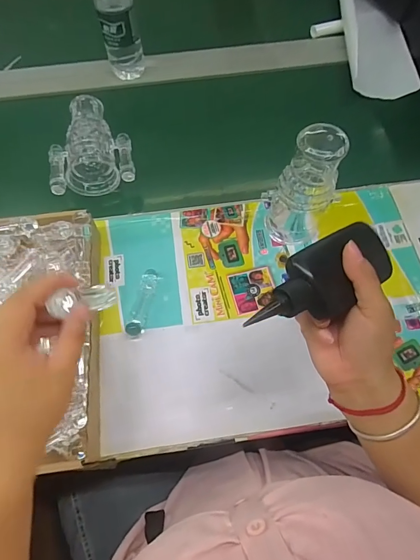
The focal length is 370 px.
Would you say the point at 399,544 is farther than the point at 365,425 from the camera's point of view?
No

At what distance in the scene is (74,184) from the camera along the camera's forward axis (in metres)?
0.561

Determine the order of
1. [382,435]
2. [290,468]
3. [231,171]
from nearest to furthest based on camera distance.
[382,435] → [290,468] → [231,171]

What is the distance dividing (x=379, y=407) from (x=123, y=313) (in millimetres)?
328

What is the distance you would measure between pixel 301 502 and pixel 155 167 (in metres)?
0.584

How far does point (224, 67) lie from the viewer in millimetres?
707

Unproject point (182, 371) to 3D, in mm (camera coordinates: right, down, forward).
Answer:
(-36, 122, 487)

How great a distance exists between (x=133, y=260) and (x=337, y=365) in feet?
1.084

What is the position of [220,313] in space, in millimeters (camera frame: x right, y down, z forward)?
(15, 46, 497)

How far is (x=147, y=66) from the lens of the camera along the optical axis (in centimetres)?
72.3

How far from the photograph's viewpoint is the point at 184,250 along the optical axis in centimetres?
53.4

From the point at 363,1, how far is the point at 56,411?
3.180 feet

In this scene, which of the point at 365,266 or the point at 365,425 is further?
the point at 365,425

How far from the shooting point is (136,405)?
1.546 ft

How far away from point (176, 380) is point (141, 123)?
18.84 inches

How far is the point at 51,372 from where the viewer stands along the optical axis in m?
0.254

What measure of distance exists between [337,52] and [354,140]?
0.171 metres

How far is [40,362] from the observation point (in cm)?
25.2

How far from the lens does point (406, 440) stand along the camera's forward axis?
331mm

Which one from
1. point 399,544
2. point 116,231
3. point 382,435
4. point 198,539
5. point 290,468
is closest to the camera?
point 399,544

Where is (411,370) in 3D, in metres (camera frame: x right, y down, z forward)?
(0.255, 0.115, 0.463)

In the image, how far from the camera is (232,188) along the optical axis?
60.1 cm
